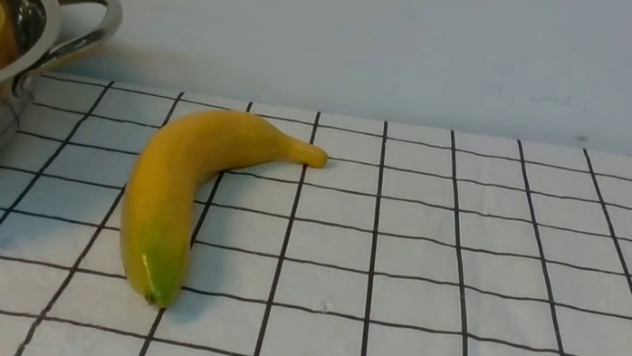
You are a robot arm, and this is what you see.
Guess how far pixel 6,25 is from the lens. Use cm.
47.3
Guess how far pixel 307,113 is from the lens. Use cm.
58.1
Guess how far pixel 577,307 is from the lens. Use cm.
42.2
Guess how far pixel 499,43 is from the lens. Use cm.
55.6
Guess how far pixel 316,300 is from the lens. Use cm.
40.2
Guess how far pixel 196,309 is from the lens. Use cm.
38.6
